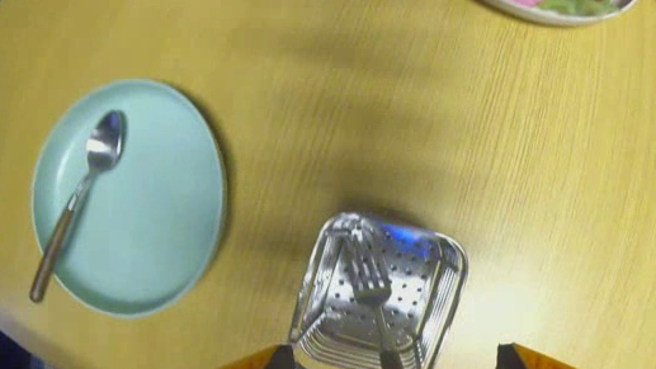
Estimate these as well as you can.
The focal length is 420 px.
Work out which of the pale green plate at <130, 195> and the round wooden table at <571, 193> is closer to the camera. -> round wooden table
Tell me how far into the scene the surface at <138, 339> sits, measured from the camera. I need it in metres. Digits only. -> 0.313
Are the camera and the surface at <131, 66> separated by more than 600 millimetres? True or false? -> false
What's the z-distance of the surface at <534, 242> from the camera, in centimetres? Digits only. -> 26.4
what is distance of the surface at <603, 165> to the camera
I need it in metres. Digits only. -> 0.262
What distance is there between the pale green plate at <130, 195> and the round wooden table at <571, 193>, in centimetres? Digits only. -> 35.2
